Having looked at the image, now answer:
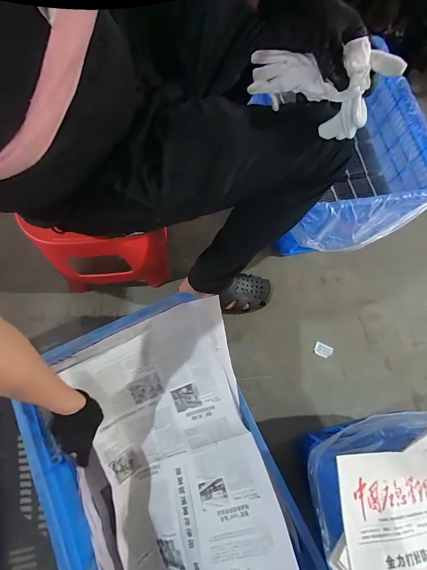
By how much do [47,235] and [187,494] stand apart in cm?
58.0

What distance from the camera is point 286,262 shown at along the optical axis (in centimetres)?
82.9

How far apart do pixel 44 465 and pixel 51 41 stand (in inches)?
25.21

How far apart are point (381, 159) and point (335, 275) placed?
0.344 metres

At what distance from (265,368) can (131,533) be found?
0.453m

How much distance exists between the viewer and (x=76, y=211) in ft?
1.335

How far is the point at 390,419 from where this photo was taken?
0.550m

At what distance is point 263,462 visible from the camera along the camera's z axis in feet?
1.703

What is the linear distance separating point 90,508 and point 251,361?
46.0 centimetres

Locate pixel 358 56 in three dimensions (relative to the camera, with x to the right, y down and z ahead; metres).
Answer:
(0.168, -0.264, 0.322)

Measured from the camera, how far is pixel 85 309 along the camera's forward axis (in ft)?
2.539

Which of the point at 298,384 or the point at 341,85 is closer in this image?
the point at 341,85

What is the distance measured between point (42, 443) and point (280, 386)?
527 millimetres

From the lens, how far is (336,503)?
19.74 inches

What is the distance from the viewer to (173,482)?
599 millimetres

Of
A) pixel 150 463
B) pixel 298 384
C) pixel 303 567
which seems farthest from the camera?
pixel 298 384

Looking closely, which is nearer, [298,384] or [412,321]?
[298,384]

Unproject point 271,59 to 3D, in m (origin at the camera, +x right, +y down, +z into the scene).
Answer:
(0.078, -0.303, 0.373)

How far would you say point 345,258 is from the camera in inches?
32.74

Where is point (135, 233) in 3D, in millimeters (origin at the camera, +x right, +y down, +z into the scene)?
(-139, -92, 496)

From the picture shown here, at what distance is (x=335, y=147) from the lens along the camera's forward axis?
0.410m

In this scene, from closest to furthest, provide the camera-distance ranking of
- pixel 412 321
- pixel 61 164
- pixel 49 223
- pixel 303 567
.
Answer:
pixel 61 164 < pixel 49 223 < pixel 303 567 < pixel 412 321

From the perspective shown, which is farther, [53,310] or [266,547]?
[53,310]
